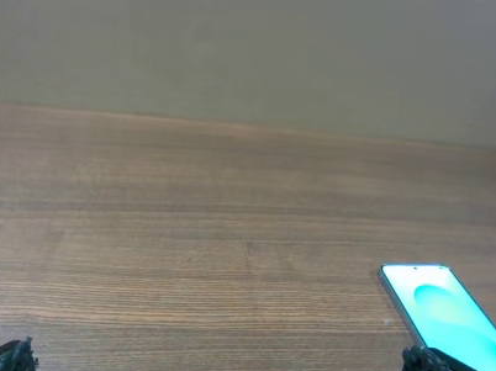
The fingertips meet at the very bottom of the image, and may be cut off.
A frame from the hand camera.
the phone near x=452, y=327 L/R of the fingertips: Right.
camera range to the phone near x=452, y=327: 309 millimeters.
